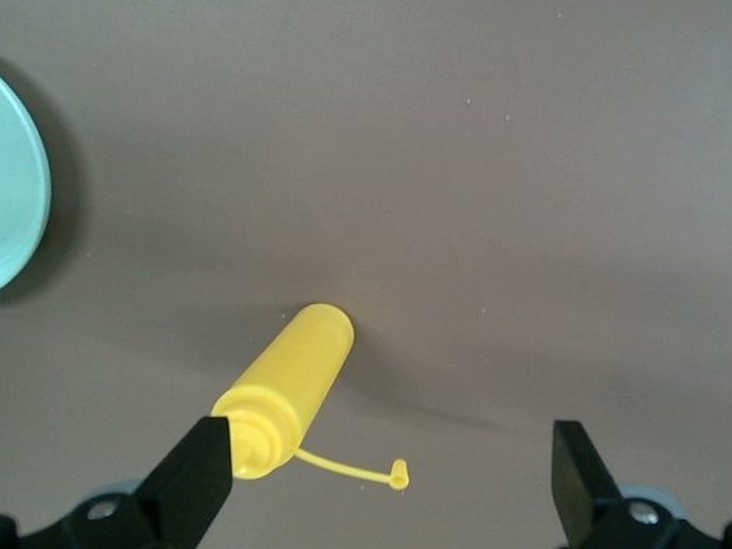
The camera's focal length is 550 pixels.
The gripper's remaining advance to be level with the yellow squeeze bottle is 0.102 m.
